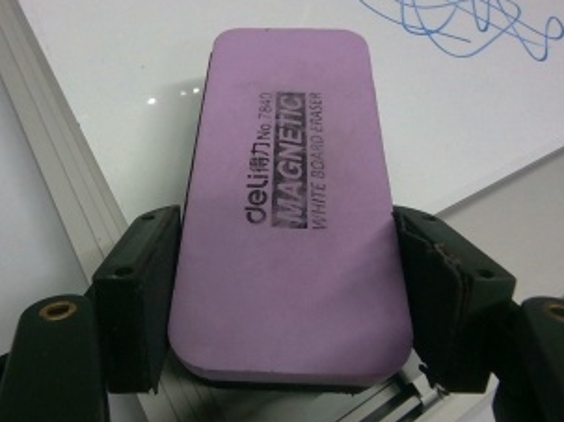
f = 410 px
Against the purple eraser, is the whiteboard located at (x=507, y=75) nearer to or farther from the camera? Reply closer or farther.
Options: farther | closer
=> farther
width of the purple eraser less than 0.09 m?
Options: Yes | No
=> Yes
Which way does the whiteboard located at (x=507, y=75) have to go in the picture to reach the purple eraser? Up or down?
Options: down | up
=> down
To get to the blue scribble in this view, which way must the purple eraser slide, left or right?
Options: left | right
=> right
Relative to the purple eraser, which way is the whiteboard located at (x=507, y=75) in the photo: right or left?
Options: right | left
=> right
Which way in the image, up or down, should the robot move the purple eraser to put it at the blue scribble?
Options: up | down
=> up
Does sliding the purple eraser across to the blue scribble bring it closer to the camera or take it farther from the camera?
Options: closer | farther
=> farther
